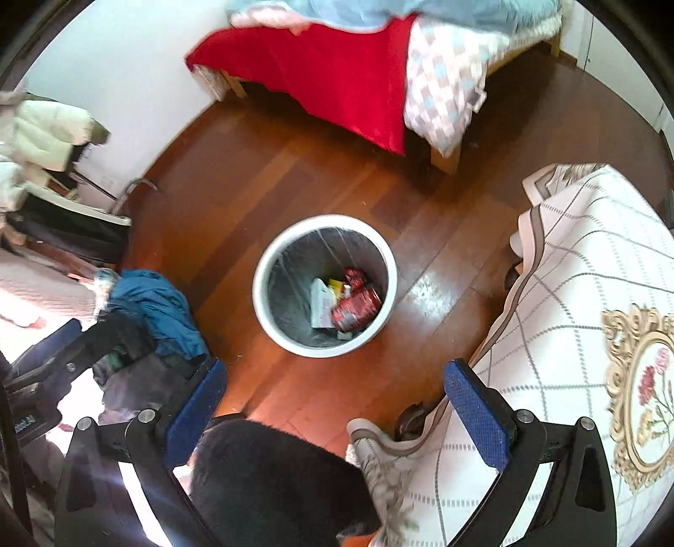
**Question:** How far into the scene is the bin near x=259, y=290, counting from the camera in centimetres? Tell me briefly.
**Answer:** The distance between the lens and the bin near x=259, y=290 is 45.3 cm.

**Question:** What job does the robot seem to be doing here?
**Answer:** Probably handling the trash

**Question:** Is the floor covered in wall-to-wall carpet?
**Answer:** No, it's wooden.

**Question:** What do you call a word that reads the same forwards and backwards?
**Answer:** A palindrome

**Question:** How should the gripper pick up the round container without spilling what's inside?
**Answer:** Grip it gently by the rim and keep it upright while lifting.

